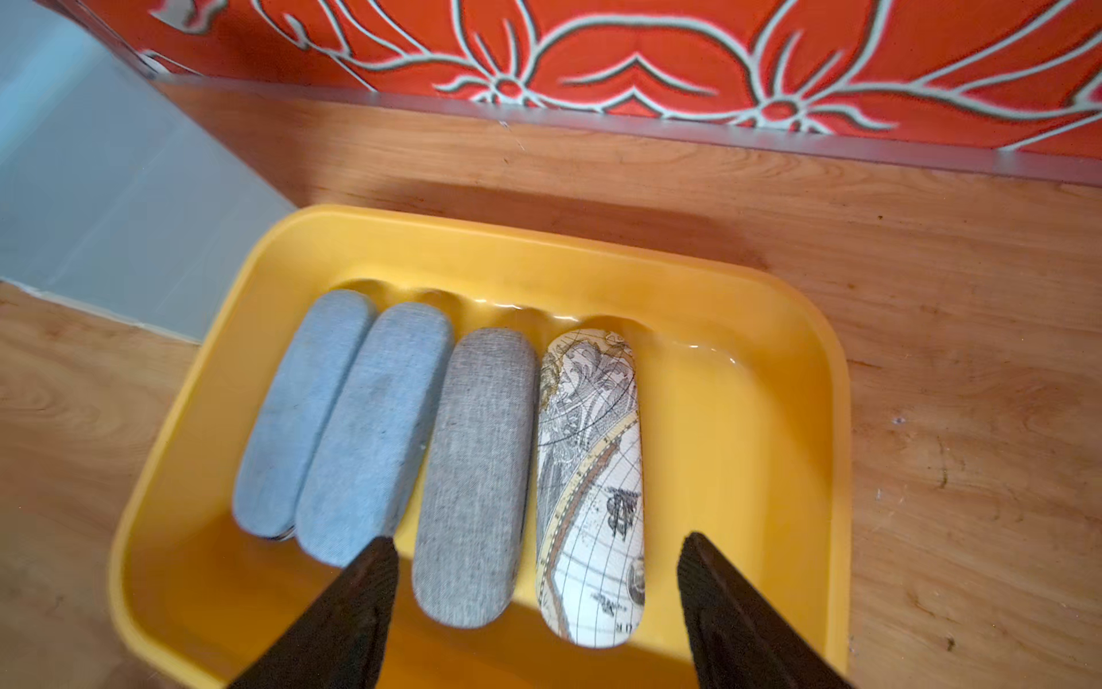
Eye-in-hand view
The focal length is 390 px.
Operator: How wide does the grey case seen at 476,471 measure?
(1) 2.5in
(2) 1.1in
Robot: 1
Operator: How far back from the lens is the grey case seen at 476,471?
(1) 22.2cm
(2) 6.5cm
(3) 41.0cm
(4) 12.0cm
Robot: 1
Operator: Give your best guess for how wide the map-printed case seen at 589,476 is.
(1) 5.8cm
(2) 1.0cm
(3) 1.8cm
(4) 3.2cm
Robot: 1
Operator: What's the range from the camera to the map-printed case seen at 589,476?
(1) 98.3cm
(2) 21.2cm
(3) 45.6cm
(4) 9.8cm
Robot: 2
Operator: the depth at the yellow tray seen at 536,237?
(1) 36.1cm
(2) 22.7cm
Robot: 2
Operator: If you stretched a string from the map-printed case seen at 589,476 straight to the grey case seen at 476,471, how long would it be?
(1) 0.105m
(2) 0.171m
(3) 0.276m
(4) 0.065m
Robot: 4
